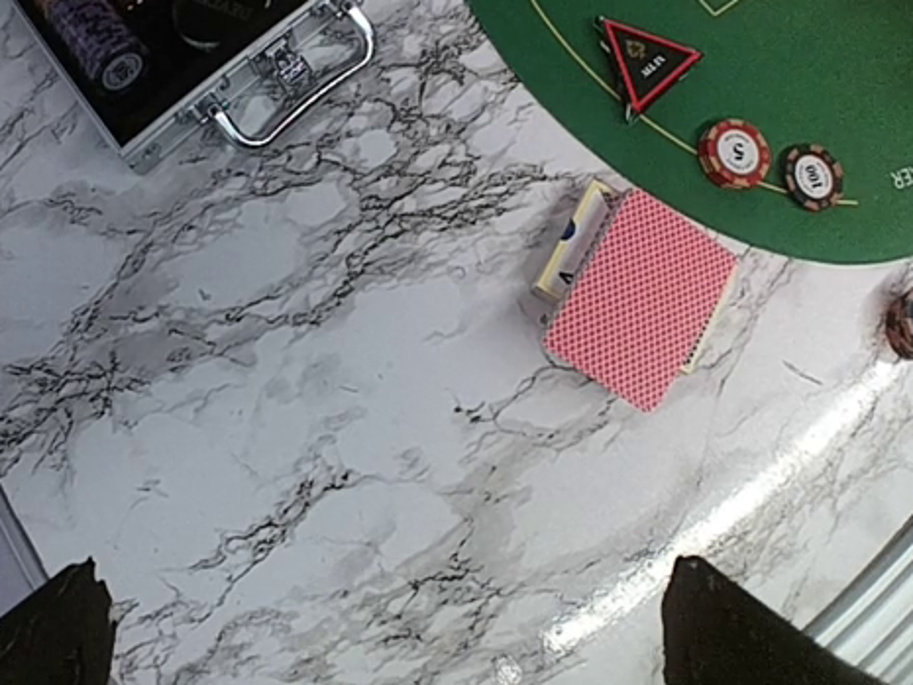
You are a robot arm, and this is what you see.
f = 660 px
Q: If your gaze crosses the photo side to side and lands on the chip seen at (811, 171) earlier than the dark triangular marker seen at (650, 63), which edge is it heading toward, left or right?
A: left
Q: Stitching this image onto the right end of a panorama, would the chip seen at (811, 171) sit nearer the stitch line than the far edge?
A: no
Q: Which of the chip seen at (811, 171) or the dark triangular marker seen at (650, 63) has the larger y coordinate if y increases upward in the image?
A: the dark triangular marker
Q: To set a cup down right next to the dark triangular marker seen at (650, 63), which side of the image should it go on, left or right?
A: right
